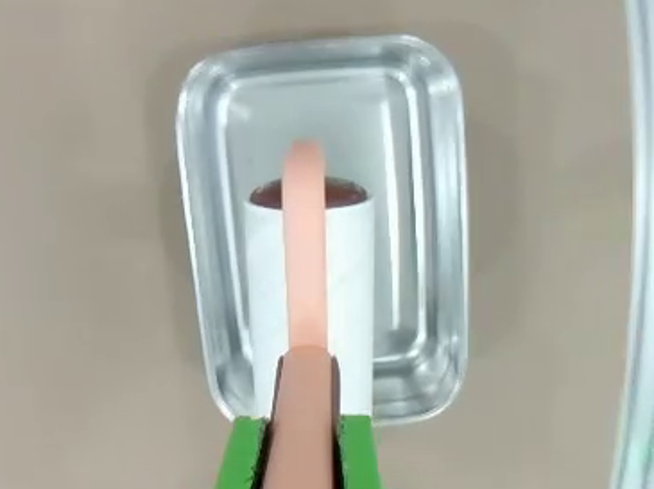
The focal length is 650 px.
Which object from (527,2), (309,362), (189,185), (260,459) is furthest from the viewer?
(527,2)

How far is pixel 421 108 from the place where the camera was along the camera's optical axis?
327 mm

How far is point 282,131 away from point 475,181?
0.107 m

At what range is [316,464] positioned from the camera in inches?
5.11

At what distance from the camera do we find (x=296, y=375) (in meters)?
0.168

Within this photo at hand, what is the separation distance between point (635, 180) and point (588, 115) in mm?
48

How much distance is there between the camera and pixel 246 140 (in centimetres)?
33.3

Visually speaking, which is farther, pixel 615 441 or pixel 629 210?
pixel 615 441

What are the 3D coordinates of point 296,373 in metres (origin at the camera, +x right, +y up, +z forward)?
(-0.008, -0.034, 0.168)

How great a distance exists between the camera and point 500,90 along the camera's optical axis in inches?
13.24

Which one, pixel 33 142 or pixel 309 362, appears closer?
pixel 309 362

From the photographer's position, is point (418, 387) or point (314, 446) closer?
point (314, 446)

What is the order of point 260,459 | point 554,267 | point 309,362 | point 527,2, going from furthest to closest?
1. point 554,267
2. point 527,2
3. point 309,362
4. point 260,459

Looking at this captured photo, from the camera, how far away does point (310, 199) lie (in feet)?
0.611

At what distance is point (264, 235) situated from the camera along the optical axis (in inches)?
8.04

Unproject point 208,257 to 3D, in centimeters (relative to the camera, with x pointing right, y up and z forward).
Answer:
(-5.6, -0.6, 30.5)

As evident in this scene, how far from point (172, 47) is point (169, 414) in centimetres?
20.9

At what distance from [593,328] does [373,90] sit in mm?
189

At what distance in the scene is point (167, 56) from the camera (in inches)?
12.87

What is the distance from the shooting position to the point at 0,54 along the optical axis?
0.321 m

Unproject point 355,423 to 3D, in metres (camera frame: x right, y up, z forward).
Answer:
(0.007, -0.041, 0.146)

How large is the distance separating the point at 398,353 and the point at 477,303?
0.173 ft

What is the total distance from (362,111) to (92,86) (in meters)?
0.145
